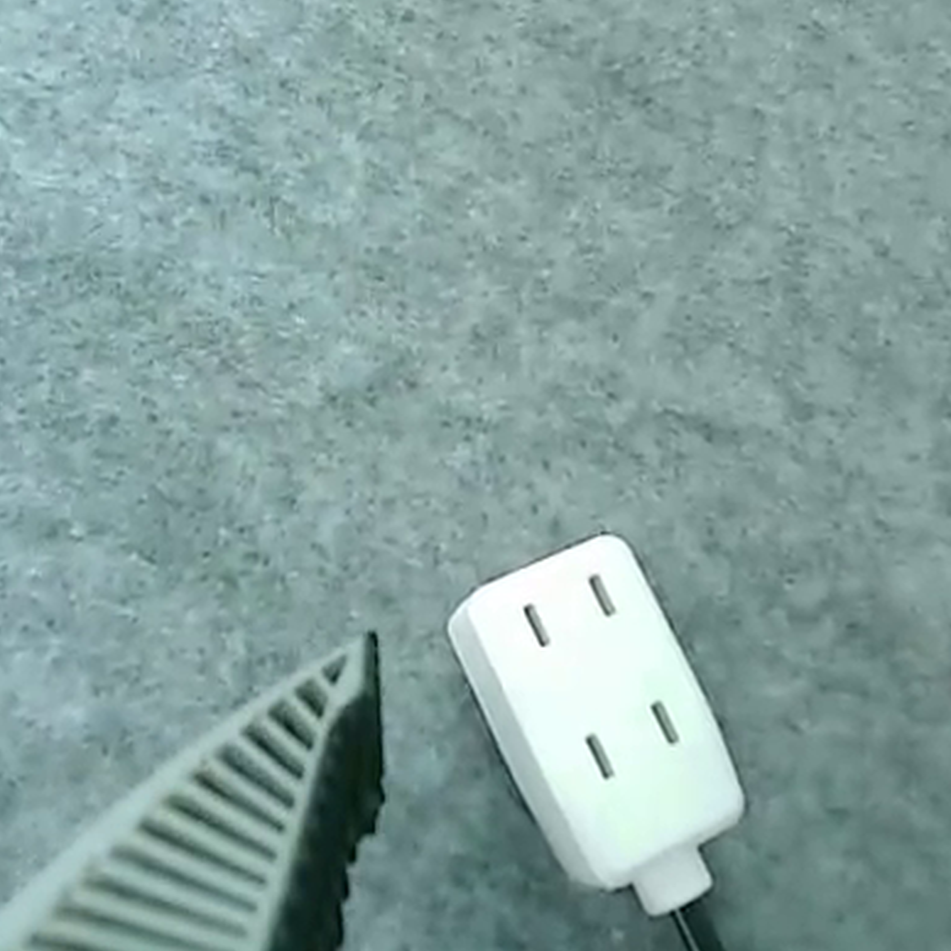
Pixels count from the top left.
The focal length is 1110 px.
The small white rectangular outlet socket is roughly 2.7 centimeters across.
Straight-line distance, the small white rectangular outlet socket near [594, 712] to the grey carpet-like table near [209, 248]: 8.6 centimeters.
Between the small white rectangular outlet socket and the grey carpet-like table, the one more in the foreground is the small white rectangular outlet socket.
